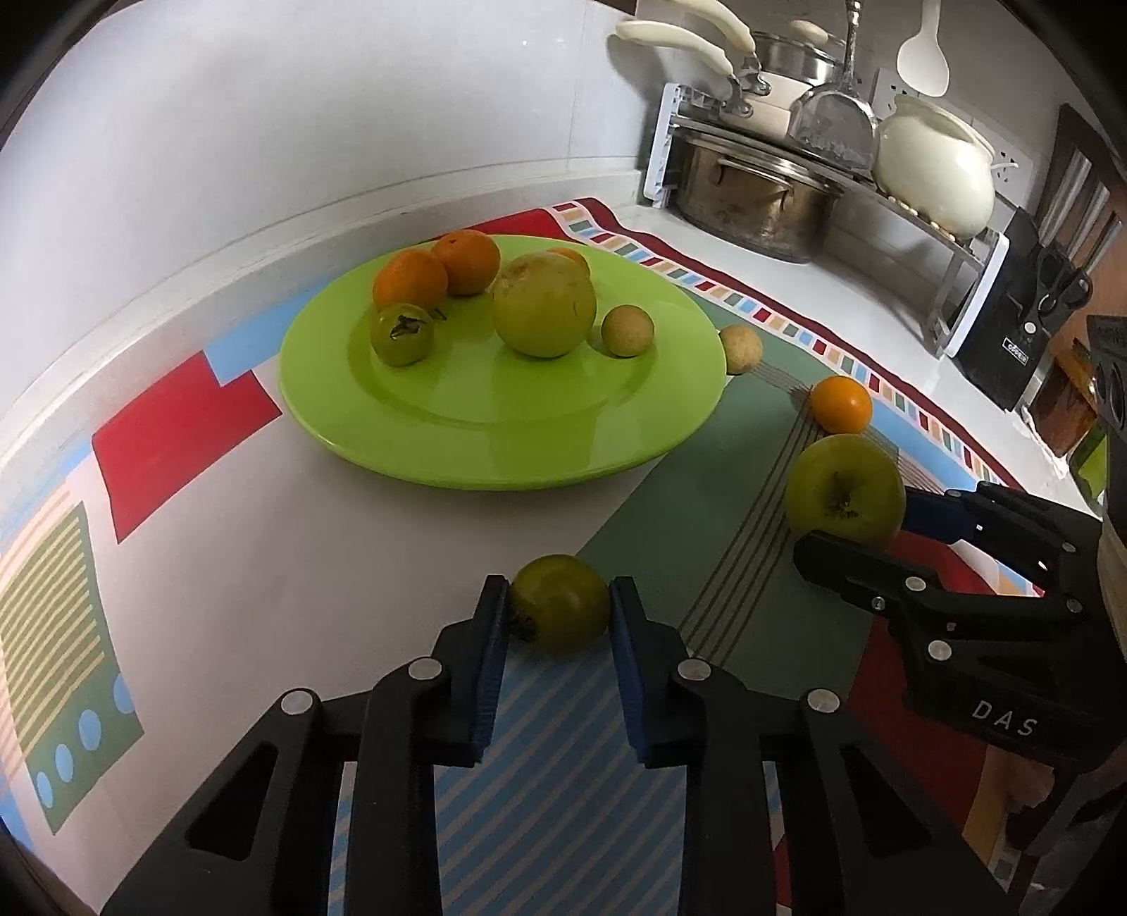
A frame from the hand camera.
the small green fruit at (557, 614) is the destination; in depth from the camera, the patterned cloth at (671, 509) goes closer
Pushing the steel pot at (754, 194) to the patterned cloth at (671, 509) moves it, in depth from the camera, closer
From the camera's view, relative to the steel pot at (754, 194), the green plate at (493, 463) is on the left.
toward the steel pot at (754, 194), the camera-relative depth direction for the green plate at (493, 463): farther
